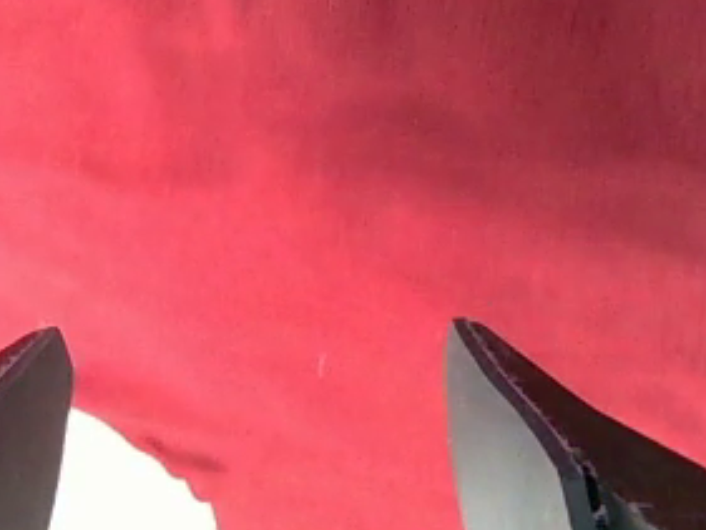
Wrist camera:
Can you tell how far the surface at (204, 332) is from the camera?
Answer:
24.9 cm
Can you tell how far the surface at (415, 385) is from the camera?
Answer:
23.1 cm
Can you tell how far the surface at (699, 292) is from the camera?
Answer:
17.5 cm
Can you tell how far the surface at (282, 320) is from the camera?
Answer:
23.2 cm
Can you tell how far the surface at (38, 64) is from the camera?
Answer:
19.6 cm
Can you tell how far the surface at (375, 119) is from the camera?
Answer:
17.2 cm
